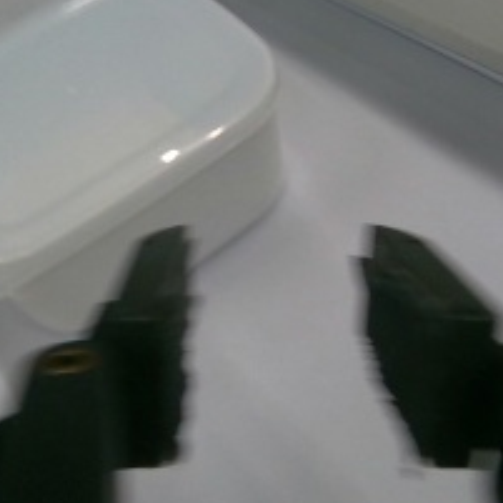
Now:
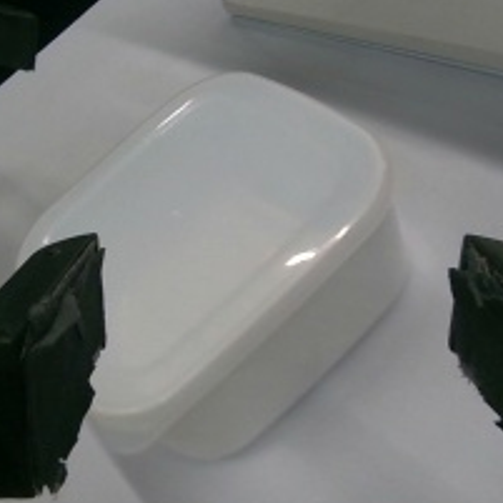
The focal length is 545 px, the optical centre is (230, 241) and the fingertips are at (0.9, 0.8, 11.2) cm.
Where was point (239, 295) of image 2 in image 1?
[111, 175]
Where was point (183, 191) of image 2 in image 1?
[81, 72]
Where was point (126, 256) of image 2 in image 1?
[13, 122]
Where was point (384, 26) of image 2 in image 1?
out of view
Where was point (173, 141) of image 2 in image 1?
[82, 23]
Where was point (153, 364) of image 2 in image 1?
[21, 223]
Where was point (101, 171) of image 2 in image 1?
[3, 36]
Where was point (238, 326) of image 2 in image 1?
[105, 202]
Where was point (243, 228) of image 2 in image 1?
[128, 117]
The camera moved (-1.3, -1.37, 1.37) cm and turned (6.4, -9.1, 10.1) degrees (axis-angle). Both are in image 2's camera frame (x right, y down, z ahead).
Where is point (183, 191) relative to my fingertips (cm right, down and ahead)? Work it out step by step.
In image 1: (81, 72)
Lens distortion: small
With the camera's turn undone = (81, 72) rotated by (-6.4, 9.1, -10.1) degrees = (153, 160)
Disparity in y = 160 − 191 = -31 px
Pixels from centre = 160 − 241 = -81 px
Depth = (focal length × move down − pixels from centre × move ahead) ÷ disparity = (545 × (-1.37) − (-81) × 1.37) ÷ (-31) = (-746.65 − (-110.97)) ÷ (-31) = -635.68 ÷ (-31) = 20.5 cm
Right of the camera = (x − centre x) × depth ÷ focal length = (183 − 230) × 20.5 ÷ 545 = -1.8 cm
Down from the camera = (y − centre y) × depth ÷ focal length = (191 − 241) × 20.5 ÷ 545 = -1.9 cm
From the fingertips = (right, down, depth) − fingertips = (-1.8, -1.9, 20.5) − (0.9, 0.8, 11.2) = (-2.7, -2.7, 9.3) cm
Would closing now pinch that exact spot? no
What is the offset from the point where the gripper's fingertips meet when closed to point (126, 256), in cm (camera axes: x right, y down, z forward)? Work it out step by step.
In image 1: (13, 122)
Lens distortion: small
With the camera's turn undone = (13, 122) rotated by (-6.4, 9.1, -10.1) degrees = (99, 218)
Disparity in y = 218 − 256 = -38 px
Pixels from centre = 218 − 241 = -23 px
Depth = (focal length × move down − pixels from centre × move ahead) ÷ disparity = (545 × (-1.37) − (-23) × 1.37) ÷ (-38) = (-746.65 − (-31.51)) ÷ (-38) = -715.14 ÷ (-38) = 18.8 cm
Right of the camera = (x − centre x) × depth ÷ focal length = (126 − 230) × 18.8 ÷ 545 = -3.6 cm
Down from the camera = (y − centre y) × depth ÷ focal length = (256 − 241) × 18.8 ÷ 545 = 0.5 cm
From the fingertips = (right, down, depth) − fingertips = (-3.6, 0.5, 18.8) − (0.9, 0.8, 11.2) = (-4.5, -0.3, 7.6) cm
Would closing now pinch that exact spot? no
